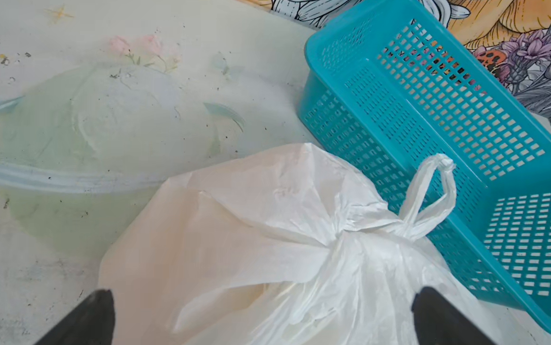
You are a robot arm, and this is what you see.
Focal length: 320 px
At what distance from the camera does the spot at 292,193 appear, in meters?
That's 0.222 meters.
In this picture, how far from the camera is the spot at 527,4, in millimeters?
About 483 millimeters.
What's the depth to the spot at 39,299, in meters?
I'd estimate 0.251 meters.
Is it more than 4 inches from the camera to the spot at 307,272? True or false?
true
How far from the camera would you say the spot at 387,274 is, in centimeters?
The spot at 387,274 sits about 22.5 centimeters away.
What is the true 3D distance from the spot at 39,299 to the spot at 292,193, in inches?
That's roughly 8.1 inches.
